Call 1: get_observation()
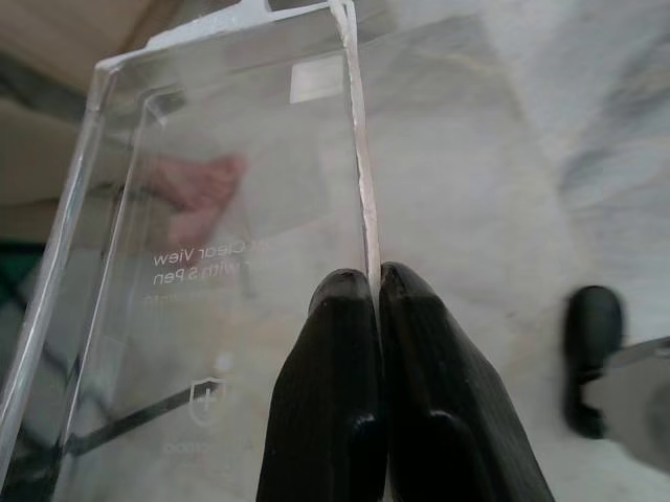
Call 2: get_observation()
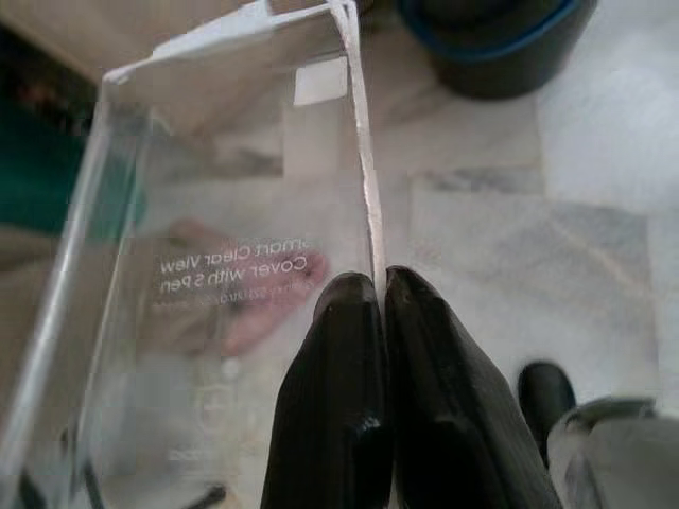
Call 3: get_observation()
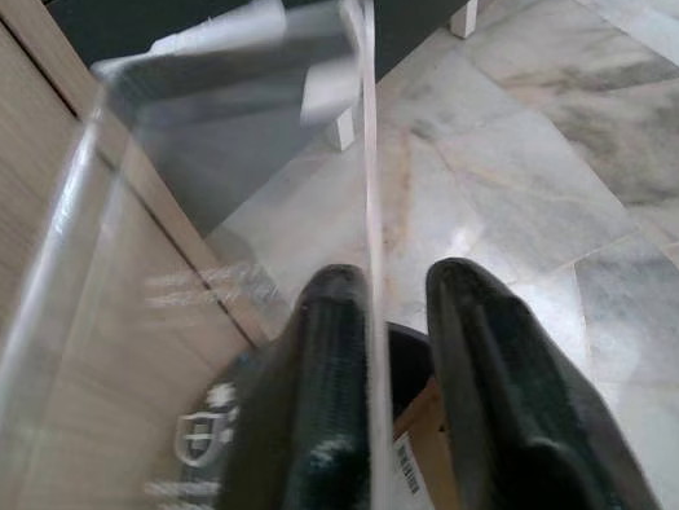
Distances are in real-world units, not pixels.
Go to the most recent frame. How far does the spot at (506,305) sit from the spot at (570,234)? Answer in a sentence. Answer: A straight line from the spot at (570,234) to the spot at (506,305) would be 0.88 metres long.
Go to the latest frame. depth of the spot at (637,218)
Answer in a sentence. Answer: Relative to the camera, the spot at (637,218) sits at a depth of 0.88 metres.
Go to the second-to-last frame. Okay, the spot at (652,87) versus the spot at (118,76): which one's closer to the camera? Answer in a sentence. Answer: Of the spot at (652,87) and the spot at (118,76), the shallower in depth is the spot at (118,76).
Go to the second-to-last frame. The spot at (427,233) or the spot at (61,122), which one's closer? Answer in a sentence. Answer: Of the spot at (61,122) and the spot at (427,233), the one in front from the camera's view is the spot at (427,233).
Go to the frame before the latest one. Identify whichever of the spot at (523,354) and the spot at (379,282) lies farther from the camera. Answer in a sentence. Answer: Between the spot at (523,354) and the spot at (379,282), the object deeper in the scene is the spot at (523,354).
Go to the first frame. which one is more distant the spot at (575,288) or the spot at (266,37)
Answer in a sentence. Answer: Comparing the spot at (266,37) and the spot at (575,288), the more distant object is the spot at (575,288).
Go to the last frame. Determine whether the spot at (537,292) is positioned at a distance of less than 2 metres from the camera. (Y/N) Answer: Y
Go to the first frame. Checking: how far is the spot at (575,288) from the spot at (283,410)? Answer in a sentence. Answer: The straight-line distance between the spot at (575,288) and the spot at (283,410) is 0.63 metres.
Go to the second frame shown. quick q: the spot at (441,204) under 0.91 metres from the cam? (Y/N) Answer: Y
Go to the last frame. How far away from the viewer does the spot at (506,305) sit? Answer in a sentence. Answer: The spot at (506,305) lies at roughly 0.08 metres from the camera.
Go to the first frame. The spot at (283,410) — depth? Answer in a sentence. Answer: Looking through the camera, the spot at (283,410) is about 0.06 metres away.
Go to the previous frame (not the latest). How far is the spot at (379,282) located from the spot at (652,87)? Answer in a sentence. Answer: The distance separating the spot at (379,282) and the spot at (652,87) is roughly 0.79 metres.
